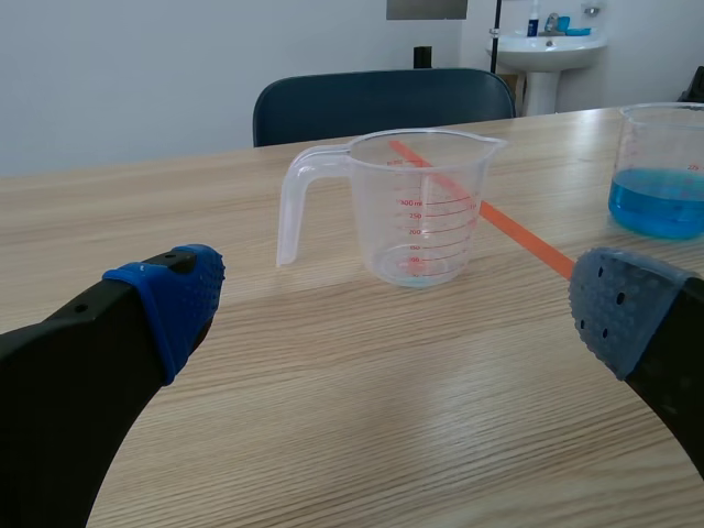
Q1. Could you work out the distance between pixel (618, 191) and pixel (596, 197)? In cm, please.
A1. 6.6 cm

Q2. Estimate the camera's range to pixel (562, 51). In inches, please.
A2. 86.0 in

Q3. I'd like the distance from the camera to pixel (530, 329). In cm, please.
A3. 24.7 cm

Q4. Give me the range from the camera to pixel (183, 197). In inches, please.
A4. 18.1 in

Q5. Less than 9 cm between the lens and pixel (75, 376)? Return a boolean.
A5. True

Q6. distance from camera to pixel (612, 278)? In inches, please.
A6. 3.7 in

